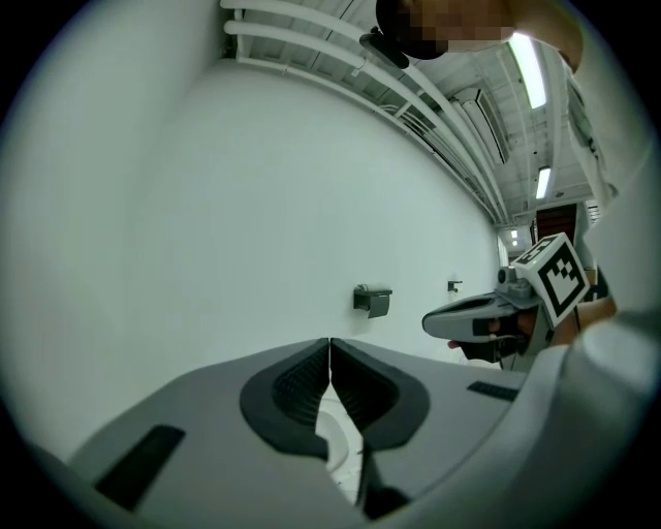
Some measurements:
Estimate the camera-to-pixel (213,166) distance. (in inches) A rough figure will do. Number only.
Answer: 20
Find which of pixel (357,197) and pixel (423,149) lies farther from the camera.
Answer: pixel (423,149)
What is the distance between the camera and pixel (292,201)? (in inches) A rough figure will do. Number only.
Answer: 26
